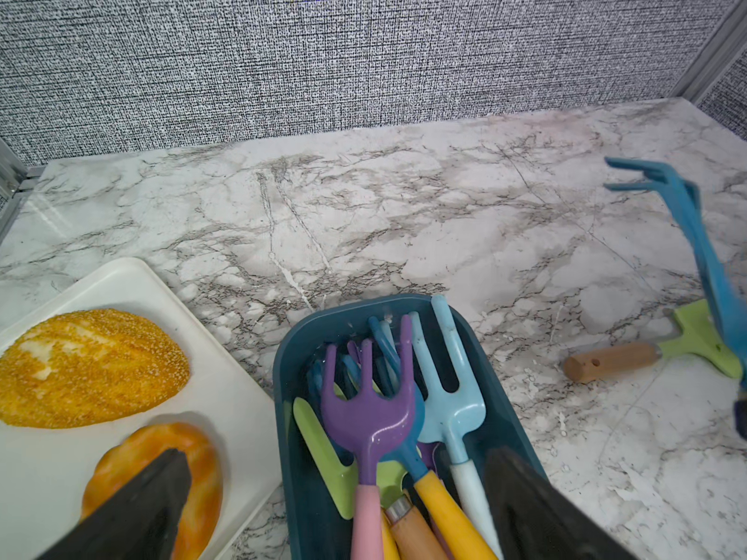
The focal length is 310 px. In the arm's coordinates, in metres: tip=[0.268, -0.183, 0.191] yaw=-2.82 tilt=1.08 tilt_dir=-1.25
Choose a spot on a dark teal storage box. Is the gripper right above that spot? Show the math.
Dark teal storage box: pixel (318, 529)
Going straight down, the gripper lands at: (327, 496)
Error right in the image ≈ -0.006 m
Error up in the image ≈ -0.019 m
Image right, in the arm's axes = (cos(yaw), sin(yaw)) = (cos(-2.82), sin(-2.82)) = (-0.949, -0.316)
Image up, in the arm's axes = (-sin(yaw), cos(yaw)) = (0.316, -0.949)
Move = error right × image right + error up × image up = -0.006 × (-0.949, -0.316) + (-0.019) × (0.316, -0.949) = (0.000, 0.020) m
Target = tip + move = (0.268, -0.183) + (0.000, 0.020) = (0.268, -0.163) m
Length of the move = √(0.000² + 0.020²) = 0.02000 m
Lined up (within 0.02 m)? 0.02000 ≥ 0.02, so no
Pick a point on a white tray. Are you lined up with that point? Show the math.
White tray: pixel (13, 475)
Going straight down, the gripper lands at: (327, 496)
Error right in the image ≈ -0.259 m
Error up in the image ≈ 0.015 m
Image right, in the arm's axes = (cos(yaw), sin(yaw)) = (cos(-2.82), sin(-2.82)) = (-0.949, -0.316)
Image up, in the arm's axes = (-sin(yaw), cos(yaw)) = (0.316, -0.949)
Move = error right × image right + error up × image up = -0.259 × (-0.949, -0.316) + 0.015 × (0.316, -0.949) = (0.251, 0.068) m
Target = tip + move = (0.268, -0.183) + (0.251, 0.068) = (0.519, -0.115) m
Length of the move = √(0.251² + 0.068²) = 0.260 m
Lined up (within 0.02 m)? 0.260 ≥ 0.02, so no
